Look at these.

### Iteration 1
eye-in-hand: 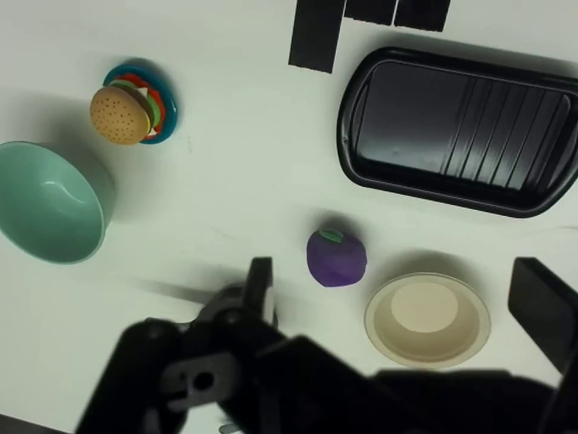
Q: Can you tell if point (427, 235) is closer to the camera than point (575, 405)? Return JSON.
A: {"result": false}
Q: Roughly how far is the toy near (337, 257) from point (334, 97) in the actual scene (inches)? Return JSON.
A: {"result_in": 7.3}
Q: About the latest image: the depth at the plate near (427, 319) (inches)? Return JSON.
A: {"result_in": 23.9}
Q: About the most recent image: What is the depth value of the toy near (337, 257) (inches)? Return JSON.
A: {"result_in": 20.6}

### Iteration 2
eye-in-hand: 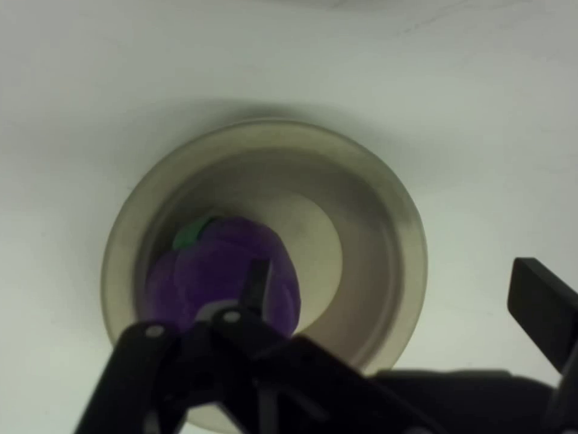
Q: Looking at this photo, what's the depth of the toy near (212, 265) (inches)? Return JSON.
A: {"result_in": 7.1}
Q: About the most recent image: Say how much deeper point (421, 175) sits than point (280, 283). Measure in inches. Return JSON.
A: {"result_in": 2.8}
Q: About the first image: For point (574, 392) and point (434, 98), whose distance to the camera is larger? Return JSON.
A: {"result": "point (434, 98)"}
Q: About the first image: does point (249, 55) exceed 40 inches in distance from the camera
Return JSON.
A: {"result": false}
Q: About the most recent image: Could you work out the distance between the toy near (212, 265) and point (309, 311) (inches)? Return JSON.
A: {"result_in": 3.6}
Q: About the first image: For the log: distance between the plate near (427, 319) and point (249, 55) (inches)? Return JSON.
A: {"result_in": 16.3}
